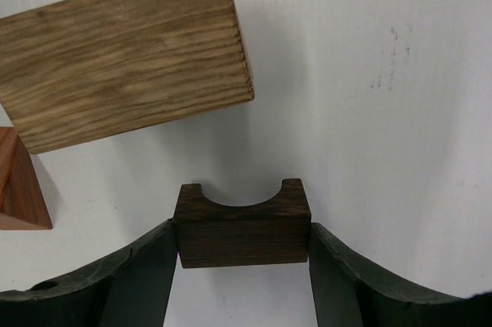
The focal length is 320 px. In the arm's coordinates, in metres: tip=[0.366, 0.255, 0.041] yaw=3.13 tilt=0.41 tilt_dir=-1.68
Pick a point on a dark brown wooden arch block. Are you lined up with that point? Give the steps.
Dark brown wooden arch block: at (266, 232)
Going straight down, the gripper lands at: (242, 228)
Error right in the picture ≈ 0.011 m
Error up in the picture ≈ 0.001 m
Picture right, in the arm's axes = (cos(yaw), sin(yaw)) = (cos(3.13), sin(3.13)) = (-1.000, 0.012)
Picture up, in the arm's axes = (-sin(yaw), cos(yaw)) = (-0.012, -1.000)
Move = error right · picture right + error up · picture up = 0.011 · (-1.000, 0.012) + 0.001 · (-0.012, -1.000) = (-0.011, -0.001) m
Target = tip + move = (0.366, 0.255) + (-0.011, -0.001) = (0.355, 0.254) m
Length of the move = √((-0.011)² + (-0.001)²) = 0.011 m
Lined up (within 0.02 m)? 0.011 < 0.02, so yes
